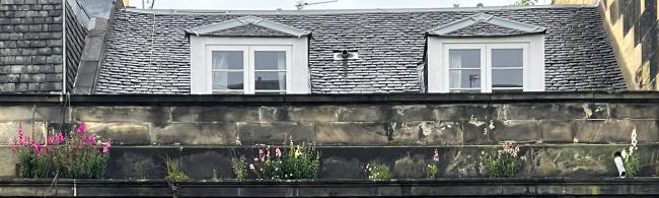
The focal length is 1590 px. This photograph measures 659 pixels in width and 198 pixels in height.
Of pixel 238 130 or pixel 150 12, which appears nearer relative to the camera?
pixel 238 130

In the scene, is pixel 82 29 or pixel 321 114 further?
pixel 82 29

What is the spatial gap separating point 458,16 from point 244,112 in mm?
6236

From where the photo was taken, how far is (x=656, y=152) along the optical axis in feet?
61.1

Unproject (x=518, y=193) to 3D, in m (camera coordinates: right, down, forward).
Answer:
(2.18, 1.08, 18.23)

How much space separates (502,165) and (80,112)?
503cm

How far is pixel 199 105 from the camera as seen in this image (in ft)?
61.7

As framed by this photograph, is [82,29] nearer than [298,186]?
No

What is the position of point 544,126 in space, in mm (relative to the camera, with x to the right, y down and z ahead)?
(2561, 325, 18844)

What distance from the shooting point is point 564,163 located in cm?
1870

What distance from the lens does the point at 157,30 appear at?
77.9 feet

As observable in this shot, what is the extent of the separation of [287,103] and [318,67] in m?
3.46

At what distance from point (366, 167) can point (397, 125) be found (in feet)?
2.10

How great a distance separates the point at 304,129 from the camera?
742 inches

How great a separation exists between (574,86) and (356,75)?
9.84 feet

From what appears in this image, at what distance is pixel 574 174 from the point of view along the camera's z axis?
61.3 ft

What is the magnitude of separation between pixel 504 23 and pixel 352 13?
4.07 metres

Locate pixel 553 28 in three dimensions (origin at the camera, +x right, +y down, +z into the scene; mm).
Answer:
(3306, -1034, 23438)

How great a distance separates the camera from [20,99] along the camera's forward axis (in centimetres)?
1869

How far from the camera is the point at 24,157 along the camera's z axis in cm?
1841

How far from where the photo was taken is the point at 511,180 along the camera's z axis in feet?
59.7
